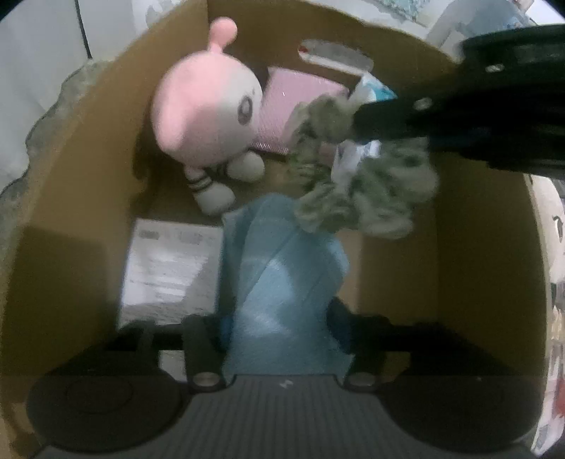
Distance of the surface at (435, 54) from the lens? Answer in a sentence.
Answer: The distance between the camera and the surface at (435, 54) comes out to 7.4 in.
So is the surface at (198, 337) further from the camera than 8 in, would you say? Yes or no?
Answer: No
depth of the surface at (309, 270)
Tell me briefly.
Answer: The surface at (309, 270) sits 5.3 in from the camera.
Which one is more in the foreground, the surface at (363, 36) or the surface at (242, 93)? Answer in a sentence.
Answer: Of the two, the surface at (363, 36) and the surface at (242, 93), the one nearest the camera is the surface at (242, 93).
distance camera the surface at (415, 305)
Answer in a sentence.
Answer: The range from the camera to the surface at (415, 305) is 8.0 in.
